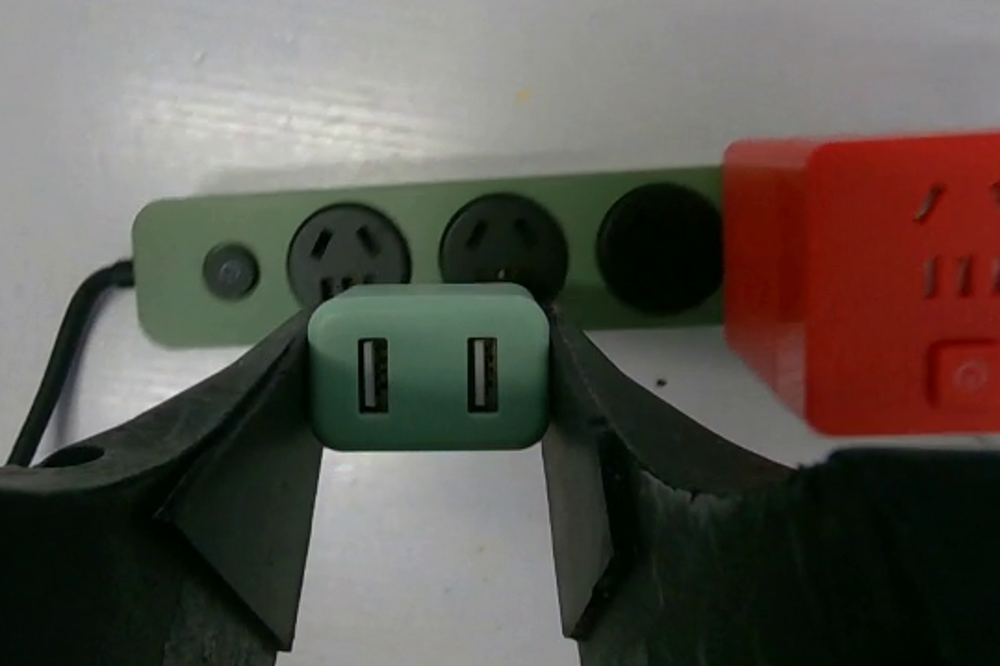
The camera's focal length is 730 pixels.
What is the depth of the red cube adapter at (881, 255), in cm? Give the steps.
True size ≈ 5.6 cm
Edge pixels: (880, 140), (885, 433)
Size in the image = √((885 - 880)² + (433 - 140)²) = 293 px
Distance from the camera = focal length × true size / size in the image = 730 × 5.6 / 293 = 14.0 cm
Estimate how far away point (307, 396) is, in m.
0.124
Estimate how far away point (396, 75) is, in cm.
23.5
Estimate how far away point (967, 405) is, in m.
0.136
